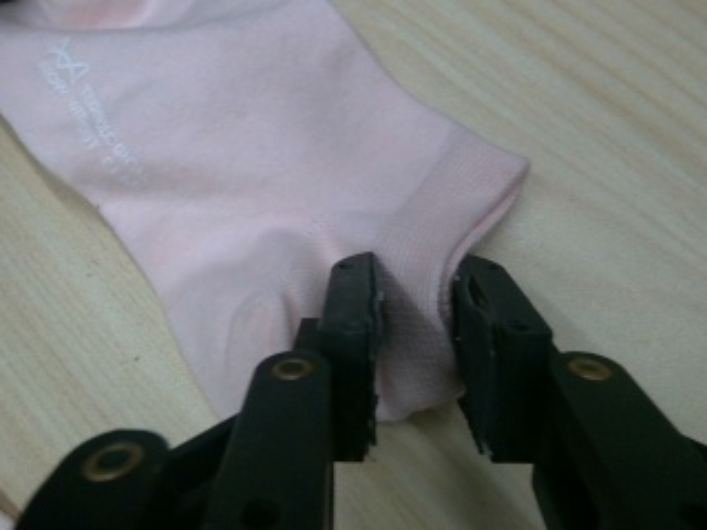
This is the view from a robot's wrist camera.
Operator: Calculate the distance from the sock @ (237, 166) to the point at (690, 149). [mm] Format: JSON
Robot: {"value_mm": 110}
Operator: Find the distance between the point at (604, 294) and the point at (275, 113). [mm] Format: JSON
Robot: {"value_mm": 85}
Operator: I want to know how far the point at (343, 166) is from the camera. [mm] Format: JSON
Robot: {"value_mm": 101}
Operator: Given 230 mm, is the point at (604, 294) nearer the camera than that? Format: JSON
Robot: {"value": true}
